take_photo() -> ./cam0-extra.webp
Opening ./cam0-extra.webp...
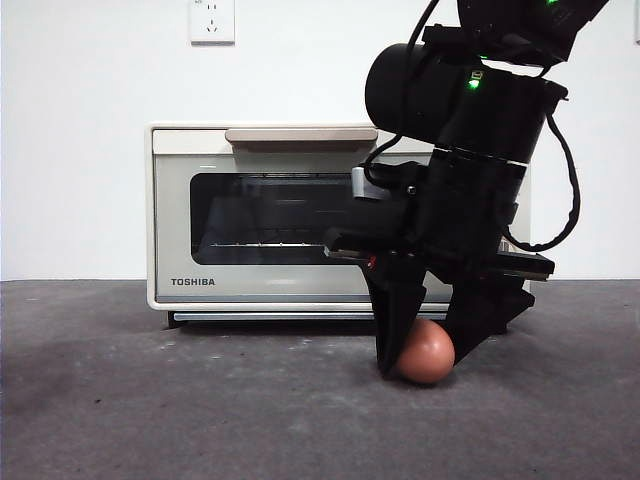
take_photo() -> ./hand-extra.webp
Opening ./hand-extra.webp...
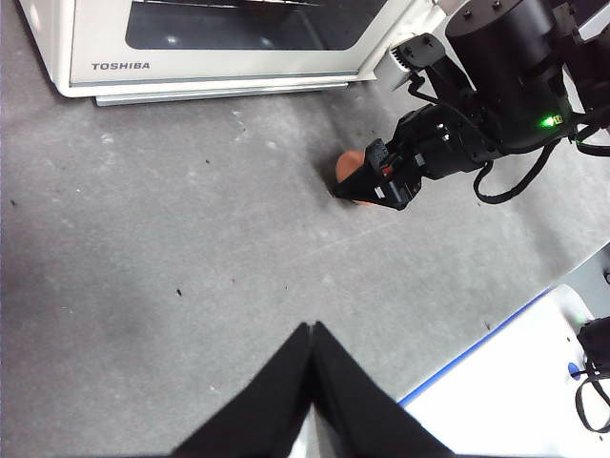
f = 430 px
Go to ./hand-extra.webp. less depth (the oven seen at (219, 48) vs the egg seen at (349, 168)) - The oven.
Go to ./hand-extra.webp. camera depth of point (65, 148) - 32 centimetres.
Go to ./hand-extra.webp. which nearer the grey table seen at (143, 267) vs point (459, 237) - The grey table seen at (143, 267).
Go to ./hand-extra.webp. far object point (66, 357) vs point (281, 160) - Point (281, 160).
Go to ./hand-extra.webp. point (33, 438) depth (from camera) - 24 centimetres.
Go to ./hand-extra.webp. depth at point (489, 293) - 48 centimetres.
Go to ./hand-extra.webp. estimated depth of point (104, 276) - 30 centimetres.
